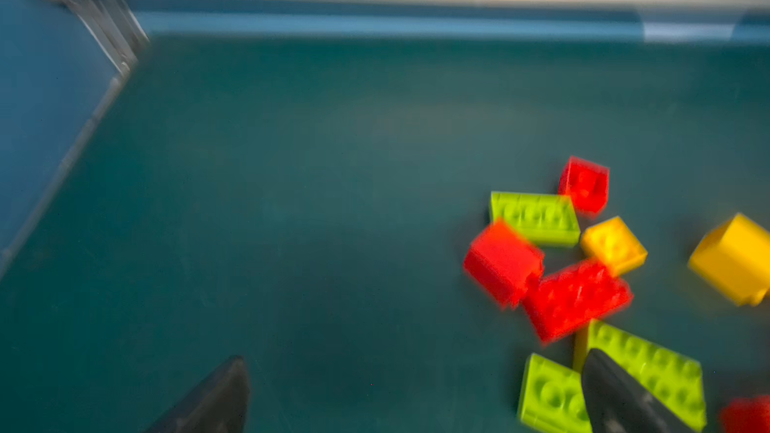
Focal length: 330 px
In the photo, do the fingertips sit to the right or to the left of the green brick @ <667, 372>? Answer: left
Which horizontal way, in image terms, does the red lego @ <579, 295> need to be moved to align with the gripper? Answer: left
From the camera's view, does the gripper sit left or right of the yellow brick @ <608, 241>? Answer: left
